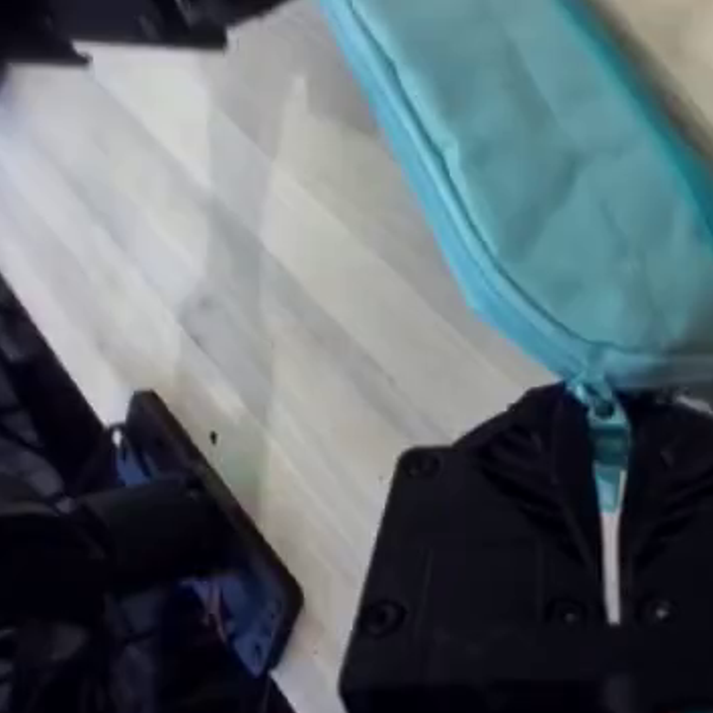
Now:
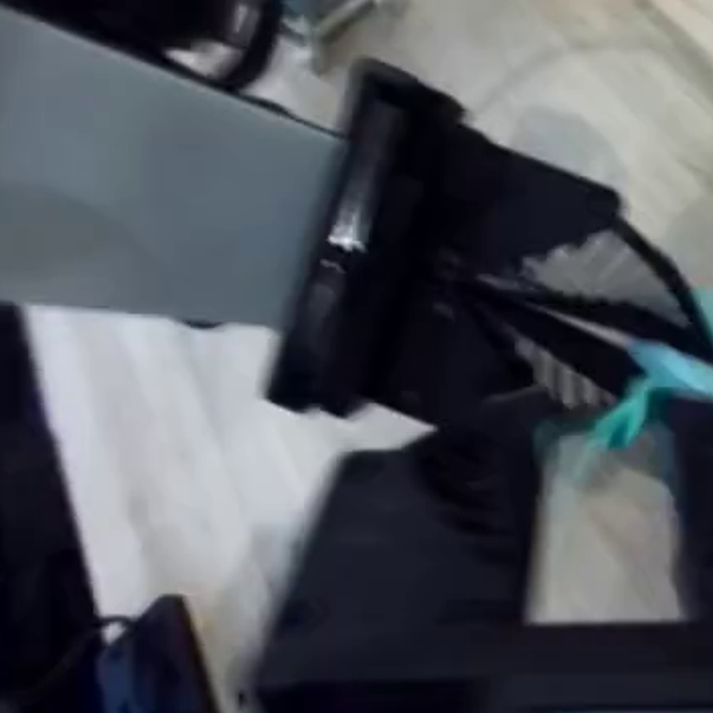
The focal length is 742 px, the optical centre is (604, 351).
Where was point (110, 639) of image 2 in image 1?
[117, 443]
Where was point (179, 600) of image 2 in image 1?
[150, 393]
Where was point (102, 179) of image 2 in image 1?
out of view
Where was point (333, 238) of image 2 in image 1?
out of view
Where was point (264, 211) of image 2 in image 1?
out of view
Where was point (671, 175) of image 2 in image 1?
out of view
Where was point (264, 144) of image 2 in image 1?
out of view
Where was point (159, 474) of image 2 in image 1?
[108, 311]
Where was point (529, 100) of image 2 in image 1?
out of view
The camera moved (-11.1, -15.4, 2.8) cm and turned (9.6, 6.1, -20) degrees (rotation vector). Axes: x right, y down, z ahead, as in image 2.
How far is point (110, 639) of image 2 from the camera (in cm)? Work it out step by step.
In image 1: (117, 443)
Lens distortion: small
Corrected for the turn = (117, 443) rotated by (-9.6, -6.1, 20) degrees = (-38, 376)
Disparity in y = 376 - 639 = -263 px
Pixels from centre = 376 - 351 = 25 px
Depth = (focal length × move down - pixels from centre × move ahead) / disparity = (742 × (-15.4) - 25 × 2.8) / (-263) = (-11426.8 - 70) / (-263) = -11496.8 / (-263) = 43.7 cm
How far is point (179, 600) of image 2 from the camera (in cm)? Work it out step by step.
In image 1: (150, 393)
Lens distortion: small
Corrected for the turn = (150, 393) rotated by (-9.6, -6.1, 20) degrees = (24, 338)
Disparity in y = 338 - 600 = -262 px
Pixels from centre = 338 - 351 = -13 px
Depth = (focal length × move down - pixels from centre × move ahead) / disparity = (742 × (-15.4) - (-13) × 2.8) / (-262) = (-11426.8 - (-36.4)) / (-262) = -11390.4 / (-262) = 43.5 cm
